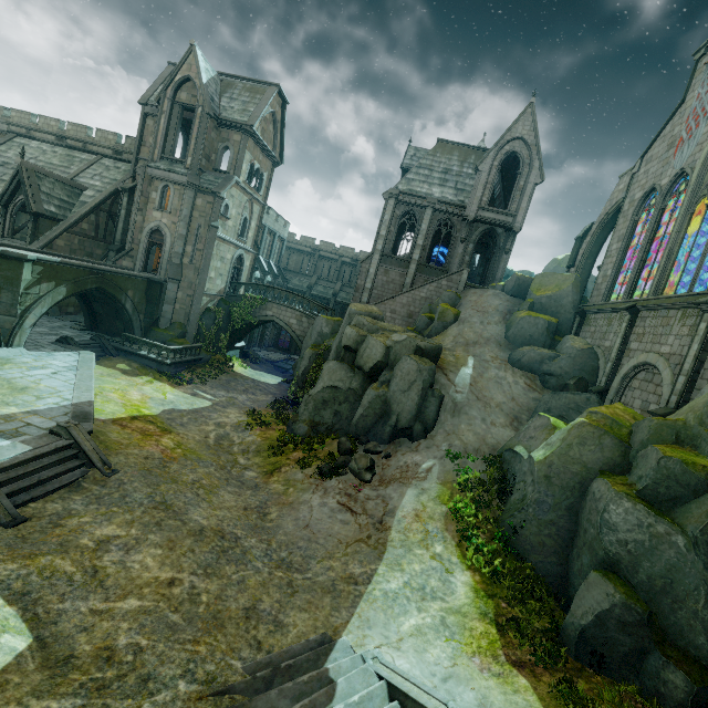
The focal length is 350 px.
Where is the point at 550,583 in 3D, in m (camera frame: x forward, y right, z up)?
(10.65, 5.91, -6.90)

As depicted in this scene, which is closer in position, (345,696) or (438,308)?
(345,696)

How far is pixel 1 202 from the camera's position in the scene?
24797mm

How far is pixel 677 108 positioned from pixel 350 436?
25504 millimetres

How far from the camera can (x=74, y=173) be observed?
29969mm

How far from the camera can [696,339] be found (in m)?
13.3

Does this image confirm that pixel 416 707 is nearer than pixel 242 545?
Yes

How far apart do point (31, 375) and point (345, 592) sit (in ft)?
53.4

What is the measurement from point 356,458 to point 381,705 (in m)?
8.74

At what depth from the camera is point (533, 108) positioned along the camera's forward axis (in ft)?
90.9

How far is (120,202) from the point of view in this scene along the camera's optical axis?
96.1ft

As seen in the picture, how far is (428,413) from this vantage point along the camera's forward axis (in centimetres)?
1623

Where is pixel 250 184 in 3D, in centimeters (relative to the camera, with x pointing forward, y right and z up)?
(3034, -887, 1456)

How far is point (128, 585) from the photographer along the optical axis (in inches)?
327

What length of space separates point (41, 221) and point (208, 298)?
1218 cm

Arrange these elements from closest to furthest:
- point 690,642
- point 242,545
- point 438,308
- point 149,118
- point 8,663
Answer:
point 8,663, point 690,642, point 242,545, point 438,308, point 149,118

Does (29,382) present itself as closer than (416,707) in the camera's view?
No

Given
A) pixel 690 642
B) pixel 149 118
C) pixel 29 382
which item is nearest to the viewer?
pixel 690 642

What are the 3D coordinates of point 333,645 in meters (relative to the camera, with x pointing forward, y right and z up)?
(7.95, -0.46, -6.54)

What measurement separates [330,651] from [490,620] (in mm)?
4585

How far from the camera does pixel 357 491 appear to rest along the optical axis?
14.0 meters

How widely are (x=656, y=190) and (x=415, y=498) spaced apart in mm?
21707

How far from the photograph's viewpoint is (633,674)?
7.88 m
